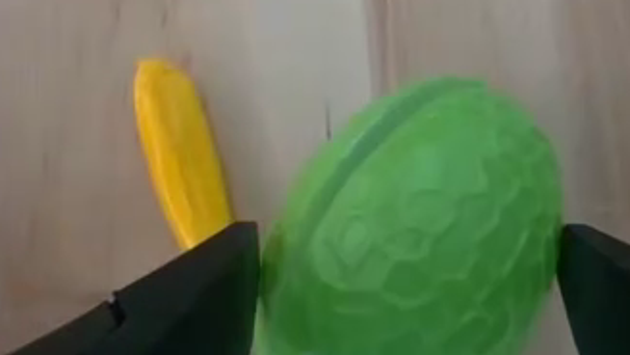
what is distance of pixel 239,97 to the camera ~14.3 centimeters
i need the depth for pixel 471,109 ~10.7 centimeters
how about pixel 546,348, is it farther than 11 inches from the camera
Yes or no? no
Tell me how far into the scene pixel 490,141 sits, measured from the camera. ~10.4 centimeters
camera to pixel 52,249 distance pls ~14.4 centimeters
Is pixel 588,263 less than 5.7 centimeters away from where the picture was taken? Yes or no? no
